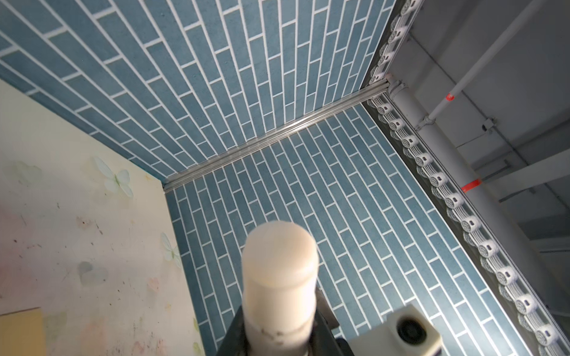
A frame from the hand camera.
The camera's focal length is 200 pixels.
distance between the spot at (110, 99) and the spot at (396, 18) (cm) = 77
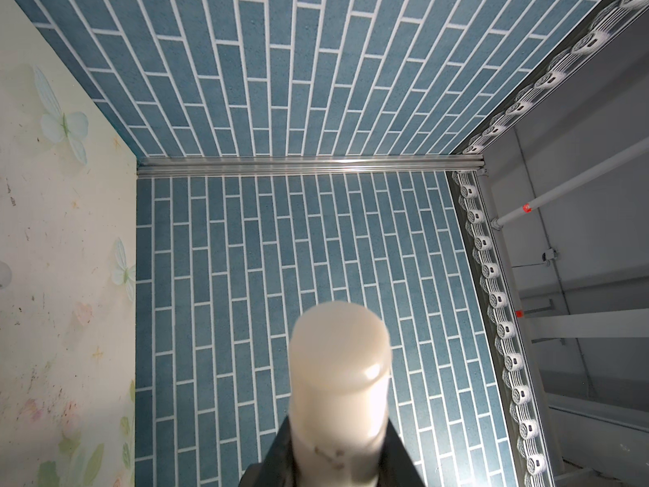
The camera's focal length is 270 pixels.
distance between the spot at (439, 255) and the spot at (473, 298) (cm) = 14
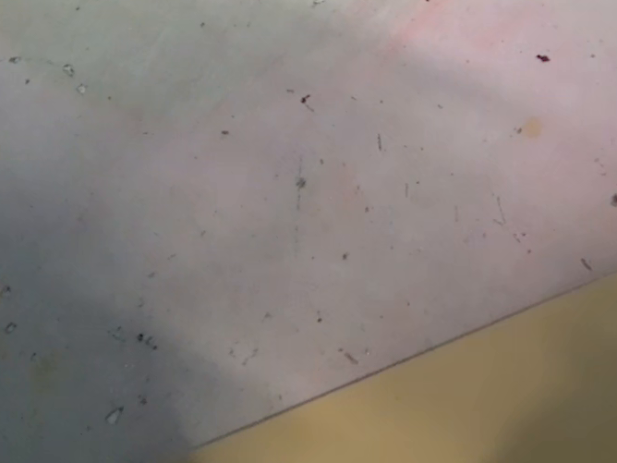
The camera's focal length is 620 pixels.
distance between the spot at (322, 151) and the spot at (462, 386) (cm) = 8
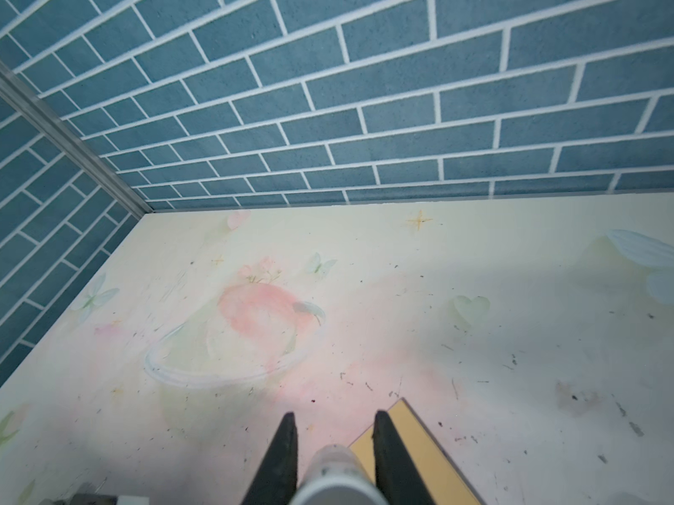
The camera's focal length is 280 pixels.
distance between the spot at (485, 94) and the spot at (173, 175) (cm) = 58
